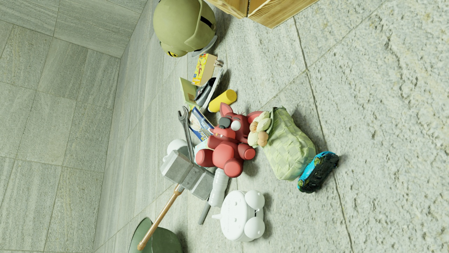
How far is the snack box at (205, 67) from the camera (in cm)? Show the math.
Opposite edges: (209, 53), (199, 86)
Actual size ~ 13.7 cm
Apparent size = sqrt((209 - 199)**2 + (86 - 53)**2) = 34 px
Focal length ~ 320 px
Distance from the camera = focal length * actual size / apparent size = 320 * 13.7 / 34 = 128.9 cm
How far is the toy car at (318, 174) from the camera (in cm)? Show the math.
Opposite edges: (332, 152), (302, 192)
Actual size ~ 10.1 cm
Apparent size = sqrt((332 - 302)**2 + (192 - 152)**2) = 50 px
Distance from the camera = focal length * actual size / apparent size = 320 * 10.1 / 50 = 64.6 cm
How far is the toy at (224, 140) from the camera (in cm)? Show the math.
Opposite edges: (255, 111), (230, 177)
Actual size ~ 20.0 cm
Apparent size = sqrt((255 - 230)**2 + (177 - 111)**2) = 71 px
Distance from the camera = focal length * actual size / apparent size = 320 * 20.0 / 71 = 90.1 cm
